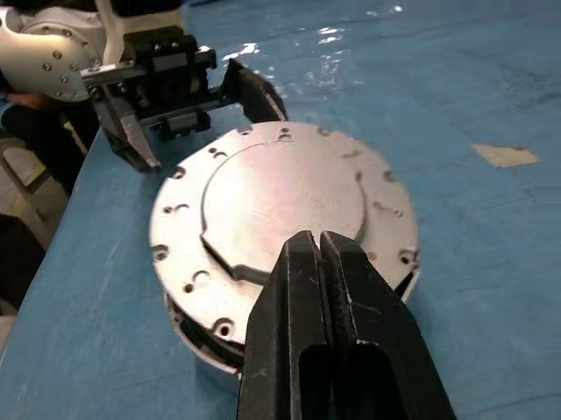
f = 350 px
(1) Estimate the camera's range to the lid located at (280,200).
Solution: I'd say 11.8 centimetres.
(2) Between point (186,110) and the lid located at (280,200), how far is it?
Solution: Approximately 13.5 centimetres.
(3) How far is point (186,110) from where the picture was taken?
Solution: Somewhere near 22.2 centimetres.
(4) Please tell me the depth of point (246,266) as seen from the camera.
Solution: Point (246,266) sits about 10.1 centimetres away.
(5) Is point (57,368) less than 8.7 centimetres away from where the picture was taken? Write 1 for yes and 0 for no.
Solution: 0
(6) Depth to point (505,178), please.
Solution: Maybe 19.9 centimetres.
